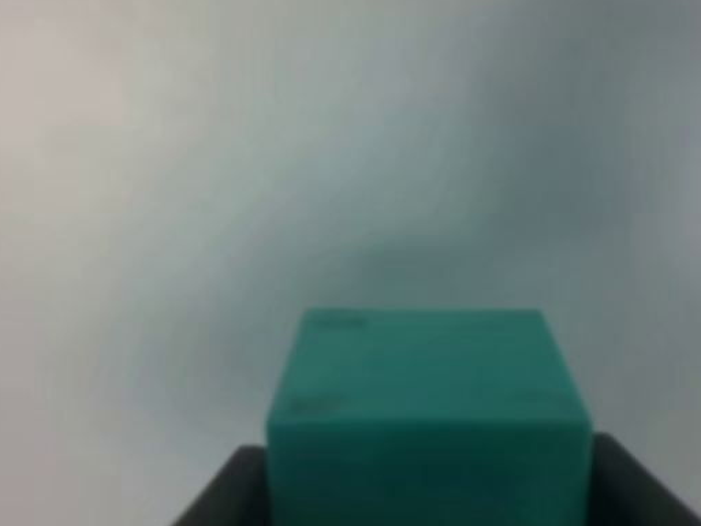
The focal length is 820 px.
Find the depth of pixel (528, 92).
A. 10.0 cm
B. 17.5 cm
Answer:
B.
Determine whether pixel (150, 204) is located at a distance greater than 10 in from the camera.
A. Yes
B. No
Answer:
B.
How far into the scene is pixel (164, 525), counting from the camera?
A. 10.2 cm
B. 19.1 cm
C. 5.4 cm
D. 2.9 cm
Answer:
B.
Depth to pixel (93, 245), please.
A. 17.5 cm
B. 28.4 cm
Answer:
A.
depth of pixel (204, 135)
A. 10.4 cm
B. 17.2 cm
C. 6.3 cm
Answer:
B.
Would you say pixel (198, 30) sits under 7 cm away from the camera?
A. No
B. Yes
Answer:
A.
